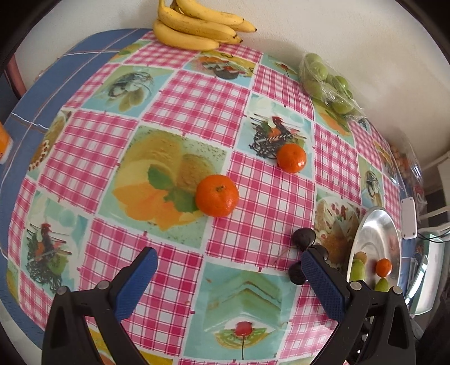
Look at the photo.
Taking depth into account, what's the distance between the tangerine @ (216, 194) and the steel bowl @ (371, 236)? A rough figure will do. Say it as you would aloud.
Twenty-nine centimetres
What depth does the camera see the dark cherry @ (302, 238) at? A rough figure will do. Say it as you would aloud.
Seventeen centimetres
Which is closer to the camera if you compare the tangerine @ (216, 194) and the steel bowl?
The tangerine
